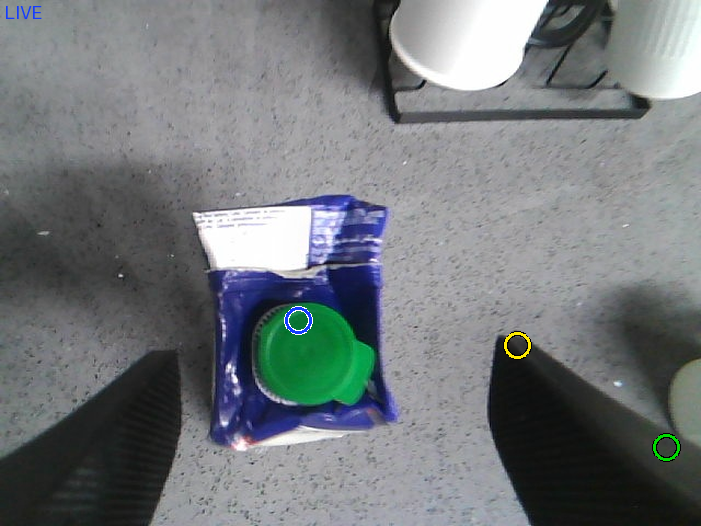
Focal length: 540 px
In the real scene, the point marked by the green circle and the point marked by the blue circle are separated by 119 millimeters, point to point.
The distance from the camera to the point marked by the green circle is 70 millimeters.
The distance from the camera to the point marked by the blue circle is 174 millimeters.
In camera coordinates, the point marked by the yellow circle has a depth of 101 millimeters.
